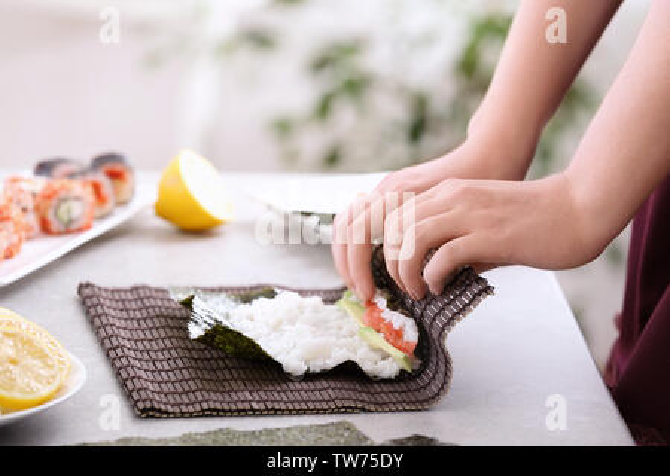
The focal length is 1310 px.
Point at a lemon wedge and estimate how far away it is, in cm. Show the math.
Location: (192, 194)
Endpoints: (173, 159), (212, 226)
Size in pixels = √((212 − 173)² + (226 − 159)²) = 78 px
Real size ≈ 7.1 cm
Depth = focal length × real size / size in pixels = 1310 × 7.1 / 78 = 119.2 cm
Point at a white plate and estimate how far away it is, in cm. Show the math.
Location: (311, 200)
Endpoints: (246, 194), (386, 174)
Size in pixels = √((386 − 246)² + (194 − 174)²) = 141 px
Real size ≈ 12.6 cm
Depth = focal length × real size / size in pixels = 1310 × 12.6 / 141 = 117.1 cm
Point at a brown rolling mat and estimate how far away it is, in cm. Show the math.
Location: (261, 384)
Endpoints: (109, 357), (448, 357)
Size in pixels = 448 − 109 = 339 px
Real size ≈ 21.6 cm
Depth = focal length × real size / size in pixels = 1310 × 21.6 / 339 = 83.5 cm
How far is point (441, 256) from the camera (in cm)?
80.9
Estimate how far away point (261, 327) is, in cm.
87.6
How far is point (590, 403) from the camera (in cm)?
82.9
